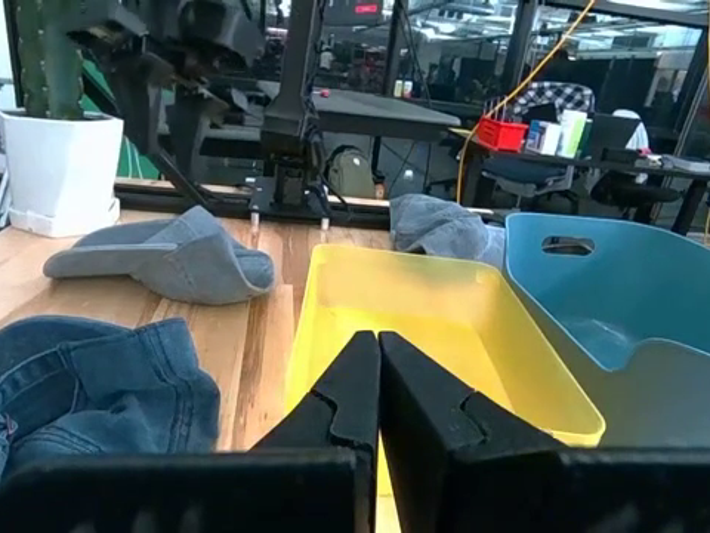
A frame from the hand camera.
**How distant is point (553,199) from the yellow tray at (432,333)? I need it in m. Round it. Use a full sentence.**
In the real scene, the yellow tray at (432,333) and point (553,199) are separated by 3.7 m, point to point.

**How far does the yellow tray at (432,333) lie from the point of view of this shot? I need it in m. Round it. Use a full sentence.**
The distance from the camera to the yellow tray at (432,333) is 0.5 m.

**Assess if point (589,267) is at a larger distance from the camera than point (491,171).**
no

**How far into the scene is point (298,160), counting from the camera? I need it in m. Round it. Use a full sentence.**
Point (298,160) has a depth from the camera of 0.7 m.

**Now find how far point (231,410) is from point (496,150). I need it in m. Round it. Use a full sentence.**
The real-world distance between point (496,150) and point (231,410) is approximately 2.3 m.

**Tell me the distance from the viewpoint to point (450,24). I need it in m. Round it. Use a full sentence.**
Relative to the camera, point (450,24) sits at a depth of 3.4 m.

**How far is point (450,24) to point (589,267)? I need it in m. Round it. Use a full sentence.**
Between point (450,24) and point (589,267), the distance is 3.5 m.

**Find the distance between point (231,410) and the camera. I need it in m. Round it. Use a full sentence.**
From the lens, point (231,410) is about 0.3 m away.

